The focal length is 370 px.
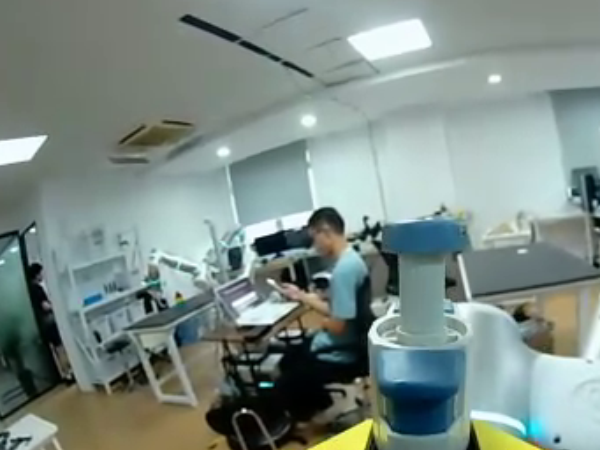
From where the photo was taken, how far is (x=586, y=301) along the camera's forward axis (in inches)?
55.38

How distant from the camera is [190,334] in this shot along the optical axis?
4956mm

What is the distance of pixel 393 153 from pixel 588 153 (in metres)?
2.811

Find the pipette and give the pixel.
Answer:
(419, 426)

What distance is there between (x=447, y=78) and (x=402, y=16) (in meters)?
1.535

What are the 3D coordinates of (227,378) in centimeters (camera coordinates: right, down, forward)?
(-62.6, 115.9, 274.9)

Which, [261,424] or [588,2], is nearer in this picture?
[261,424]

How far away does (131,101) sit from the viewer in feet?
9.605

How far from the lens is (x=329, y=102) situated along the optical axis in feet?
13.715

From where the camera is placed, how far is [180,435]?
2.436 metres

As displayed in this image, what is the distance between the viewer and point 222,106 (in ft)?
12.457

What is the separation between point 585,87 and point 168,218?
6.323m

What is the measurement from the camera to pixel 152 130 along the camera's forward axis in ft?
12.494

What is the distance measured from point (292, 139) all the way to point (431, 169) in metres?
2.169

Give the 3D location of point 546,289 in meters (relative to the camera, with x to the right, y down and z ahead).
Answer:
(1.118, 0.277, 1.424)

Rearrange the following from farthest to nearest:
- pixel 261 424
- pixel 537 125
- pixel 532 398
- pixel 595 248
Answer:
pixel 537 125 > pixel 595 248 > pixel 261 424 > pixel 532 398

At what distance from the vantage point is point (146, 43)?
2126 millimetres

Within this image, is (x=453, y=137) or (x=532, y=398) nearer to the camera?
(x=532, y=398)
